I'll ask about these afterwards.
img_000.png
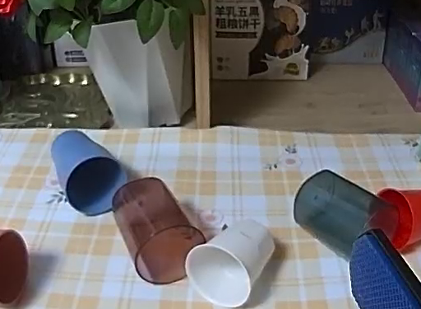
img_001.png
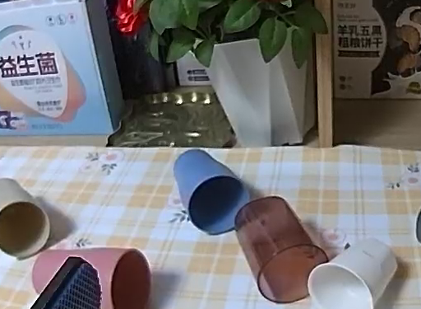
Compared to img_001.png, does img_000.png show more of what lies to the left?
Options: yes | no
no
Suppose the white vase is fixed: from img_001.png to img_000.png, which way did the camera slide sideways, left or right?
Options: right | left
right
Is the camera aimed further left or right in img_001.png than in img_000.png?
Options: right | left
left
